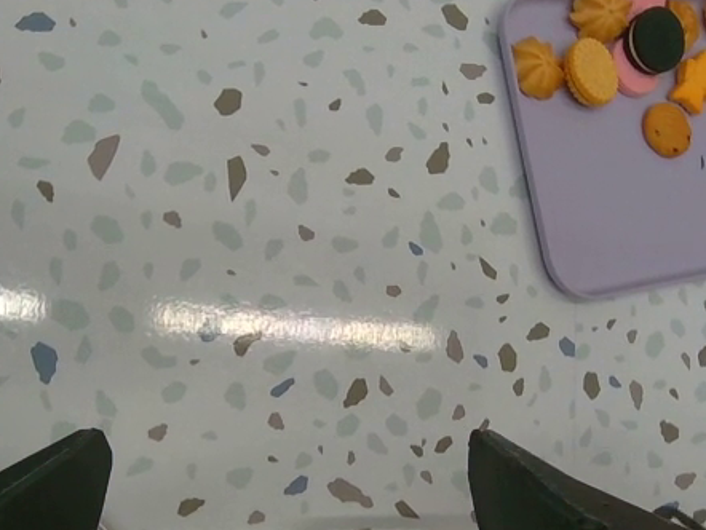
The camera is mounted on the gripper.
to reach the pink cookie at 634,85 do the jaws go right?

yes

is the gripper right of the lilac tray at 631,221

no

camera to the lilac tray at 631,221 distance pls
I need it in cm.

45 cm

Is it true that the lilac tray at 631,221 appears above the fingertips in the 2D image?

yes

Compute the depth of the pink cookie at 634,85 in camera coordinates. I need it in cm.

45 cm

